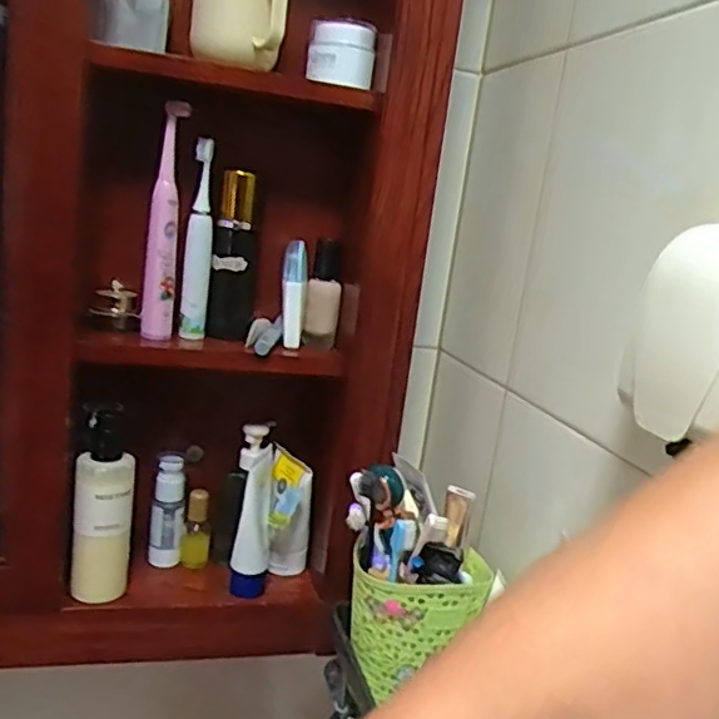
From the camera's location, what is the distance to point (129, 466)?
668 millimetres

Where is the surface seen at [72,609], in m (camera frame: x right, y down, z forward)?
(-0.266, 0.232, 0.664)

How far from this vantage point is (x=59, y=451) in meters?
0.644

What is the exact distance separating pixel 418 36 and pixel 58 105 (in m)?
0.317

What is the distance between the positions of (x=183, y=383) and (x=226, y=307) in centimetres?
8.8

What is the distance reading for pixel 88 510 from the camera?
0.649 m

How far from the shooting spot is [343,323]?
27.71 inches

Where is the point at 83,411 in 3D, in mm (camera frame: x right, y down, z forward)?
(-249, 47, 646)

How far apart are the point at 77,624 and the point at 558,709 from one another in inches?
22.76

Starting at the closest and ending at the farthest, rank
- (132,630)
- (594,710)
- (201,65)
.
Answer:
(594,710)
(201,65)
(132,630)

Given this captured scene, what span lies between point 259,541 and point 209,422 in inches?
5.55

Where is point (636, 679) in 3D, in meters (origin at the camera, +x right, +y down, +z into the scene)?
(0.083, 0.095, 0.213)

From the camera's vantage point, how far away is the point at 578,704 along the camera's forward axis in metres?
0.212

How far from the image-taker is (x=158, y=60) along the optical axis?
1.939 ft

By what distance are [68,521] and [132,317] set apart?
0.646 ft

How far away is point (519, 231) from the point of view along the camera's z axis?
0.661m

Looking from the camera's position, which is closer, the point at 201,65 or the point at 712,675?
the point at 712,675

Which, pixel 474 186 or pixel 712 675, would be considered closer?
pixel 712 675

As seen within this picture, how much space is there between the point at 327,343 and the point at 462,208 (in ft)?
0.727

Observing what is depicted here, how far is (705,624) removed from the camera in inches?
8.49

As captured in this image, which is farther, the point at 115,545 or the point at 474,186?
the point at 474,186

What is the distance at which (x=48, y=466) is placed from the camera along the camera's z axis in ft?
2.095

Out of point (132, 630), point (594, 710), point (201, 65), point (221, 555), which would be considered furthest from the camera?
point (221, 555)
